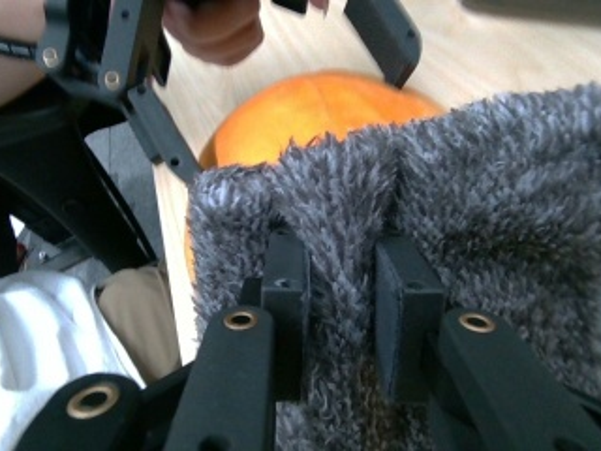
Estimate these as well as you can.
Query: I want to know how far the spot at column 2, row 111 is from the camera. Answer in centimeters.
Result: 32.9 centimeters
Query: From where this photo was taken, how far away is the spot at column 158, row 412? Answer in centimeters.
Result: 6.1 centimeters
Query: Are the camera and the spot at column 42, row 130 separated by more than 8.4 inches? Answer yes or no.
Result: Yes
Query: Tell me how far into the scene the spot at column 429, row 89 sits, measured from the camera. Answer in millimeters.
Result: 267 millimeters
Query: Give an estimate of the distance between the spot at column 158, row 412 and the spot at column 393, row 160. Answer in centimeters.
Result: 5.9 centimeters
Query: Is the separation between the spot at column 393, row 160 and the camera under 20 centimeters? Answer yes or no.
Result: Yes
